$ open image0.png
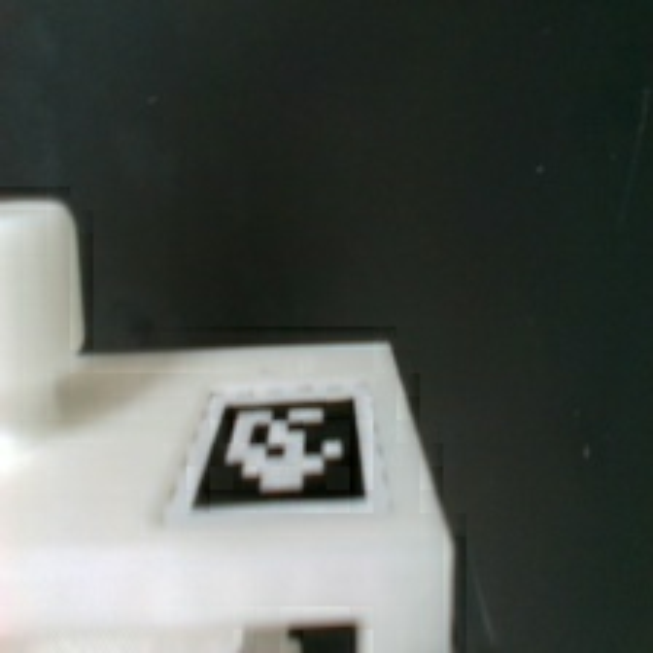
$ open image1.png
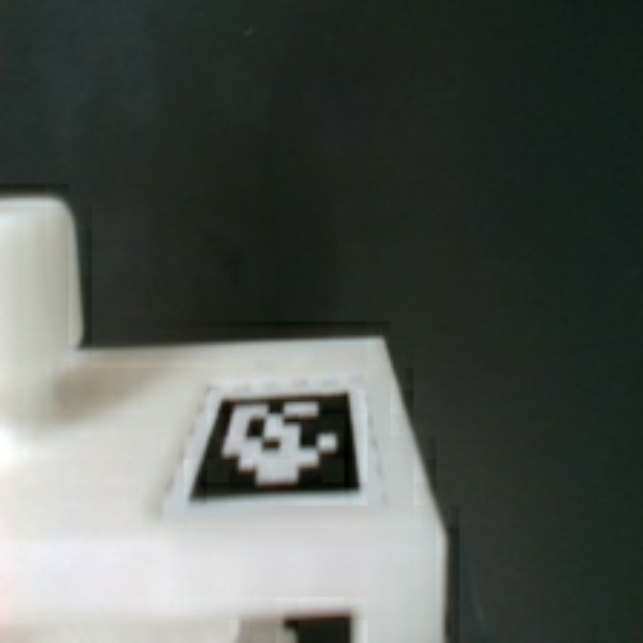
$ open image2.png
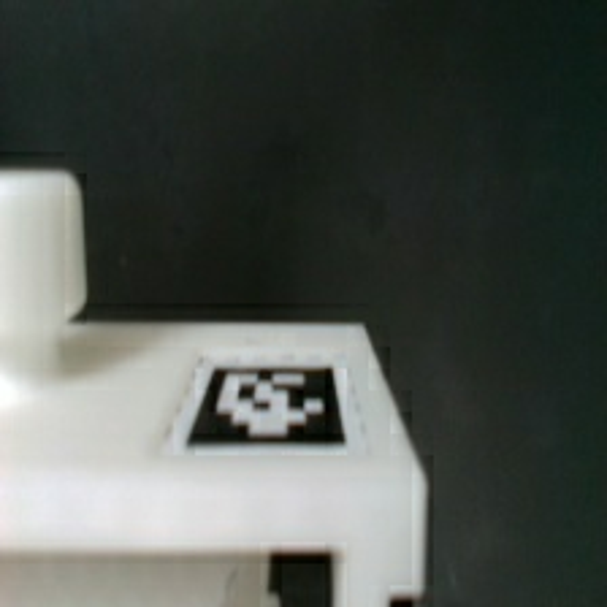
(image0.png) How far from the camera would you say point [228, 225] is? ~14.2 centimetres
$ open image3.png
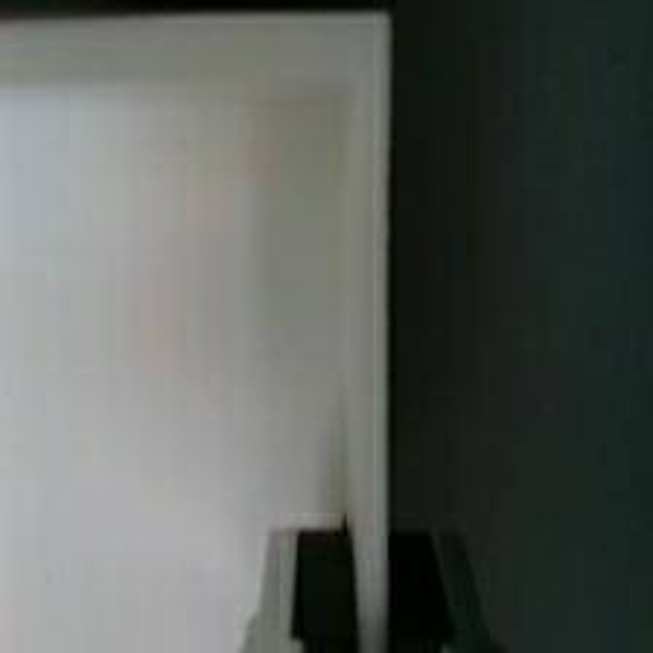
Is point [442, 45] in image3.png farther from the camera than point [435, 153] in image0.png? yes
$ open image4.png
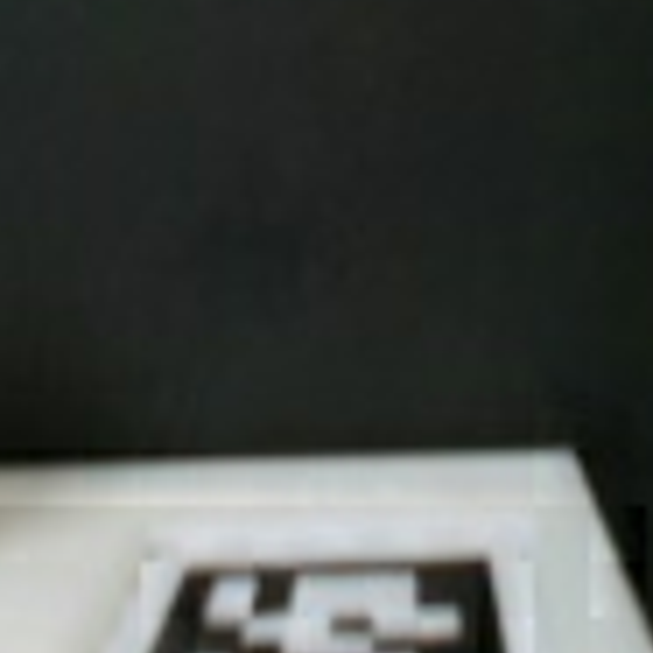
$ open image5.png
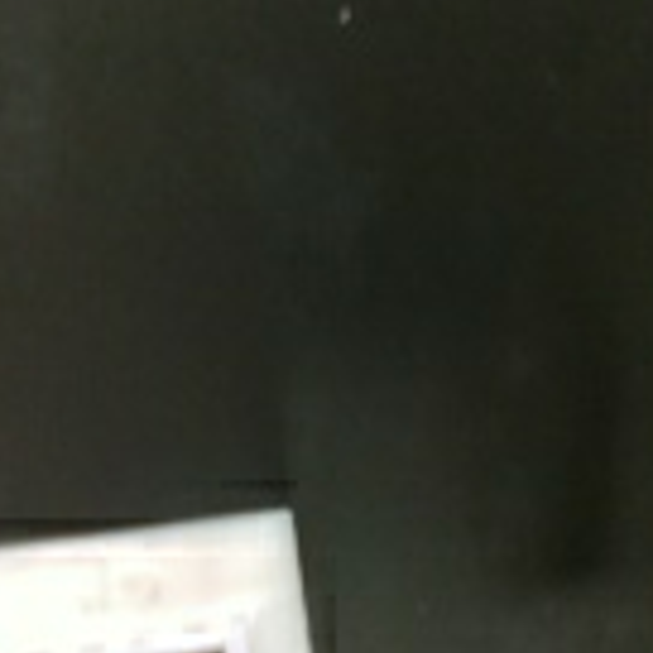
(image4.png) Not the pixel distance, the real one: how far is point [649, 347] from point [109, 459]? ~4.5 centimetres
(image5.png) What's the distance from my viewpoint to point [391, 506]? ~8.9 centimetres
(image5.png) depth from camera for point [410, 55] ~8.1 centimetres
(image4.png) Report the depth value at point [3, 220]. ~9.2 centimetres
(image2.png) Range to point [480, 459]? ~14.5 centimetres
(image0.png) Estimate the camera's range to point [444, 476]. ~16.3 centimetres
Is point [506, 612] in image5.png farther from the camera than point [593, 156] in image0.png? no
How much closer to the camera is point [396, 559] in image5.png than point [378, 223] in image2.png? 4.0 centimetres
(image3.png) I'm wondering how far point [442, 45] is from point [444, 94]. ~1.0 centimetres
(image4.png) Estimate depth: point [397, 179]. ~8.9 centimetres
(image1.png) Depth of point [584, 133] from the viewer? ~13.7 centimetres
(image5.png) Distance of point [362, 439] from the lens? ~8.7 centimetres
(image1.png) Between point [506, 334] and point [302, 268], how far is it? ~6.8 centimetres
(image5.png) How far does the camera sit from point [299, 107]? ~8.0 centimetres
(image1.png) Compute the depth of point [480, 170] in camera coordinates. ~13.9 centimetres
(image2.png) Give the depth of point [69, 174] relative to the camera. ~12.6 centimetres
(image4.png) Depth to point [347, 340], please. ~9.0 centimetres
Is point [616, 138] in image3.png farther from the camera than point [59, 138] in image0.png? yes
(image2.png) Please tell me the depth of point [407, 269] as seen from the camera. ~13.4 centimetres
